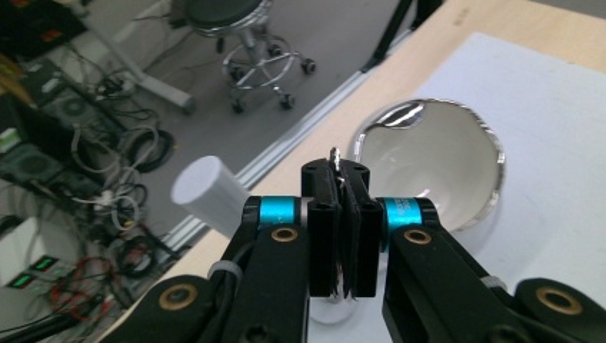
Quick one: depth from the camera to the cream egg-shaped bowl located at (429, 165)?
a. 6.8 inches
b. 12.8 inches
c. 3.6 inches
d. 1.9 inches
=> b
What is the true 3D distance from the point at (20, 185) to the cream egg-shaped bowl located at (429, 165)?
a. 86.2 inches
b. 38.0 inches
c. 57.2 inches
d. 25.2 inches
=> c
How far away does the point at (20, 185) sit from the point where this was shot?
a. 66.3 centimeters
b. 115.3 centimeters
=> b
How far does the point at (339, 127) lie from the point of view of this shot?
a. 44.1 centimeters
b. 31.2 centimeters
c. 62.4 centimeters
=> a
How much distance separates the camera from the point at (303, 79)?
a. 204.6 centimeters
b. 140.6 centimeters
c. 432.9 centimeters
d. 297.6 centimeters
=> b
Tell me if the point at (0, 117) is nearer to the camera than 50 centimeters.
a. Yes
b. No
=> b
